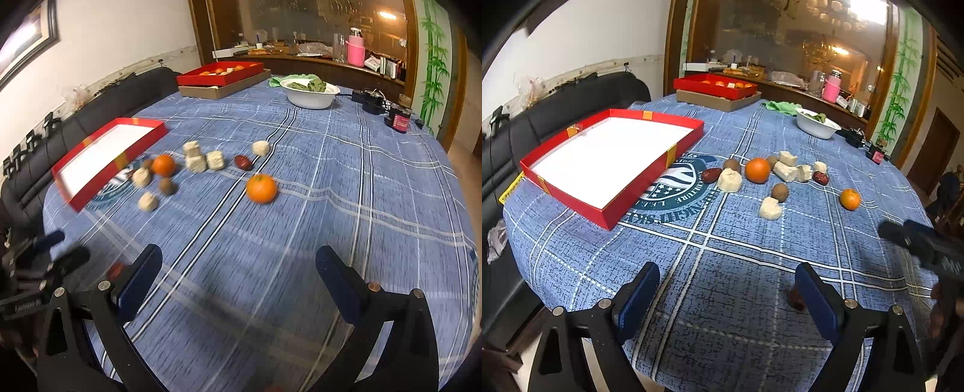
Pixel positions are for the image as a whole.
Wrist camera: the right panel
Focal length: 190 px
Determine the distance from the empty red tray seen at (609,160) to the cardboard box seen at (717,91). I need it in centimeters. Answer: approximately 41 centimeters
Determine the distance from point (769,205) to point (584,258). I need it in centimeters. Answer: approximately 19 centimeters
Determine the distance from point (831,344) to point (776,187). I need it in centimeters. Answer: approximately 18 centimeters
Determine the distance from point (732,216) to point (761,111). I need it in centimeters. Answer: approximately 50 centimeters
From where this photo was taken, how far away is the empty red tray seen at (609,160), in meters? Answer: approximately 0.23 meters
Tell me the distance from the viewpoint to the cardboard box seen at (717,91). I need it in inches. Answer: approximately 19 inches
